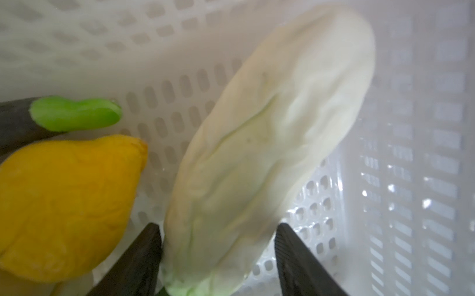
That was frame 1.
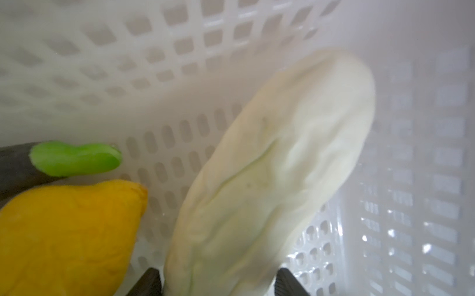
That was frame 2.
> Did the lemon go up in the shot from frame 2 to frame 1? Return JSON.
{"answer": "yes"}
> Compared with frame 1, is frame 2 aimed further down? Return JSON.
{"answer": "no"}
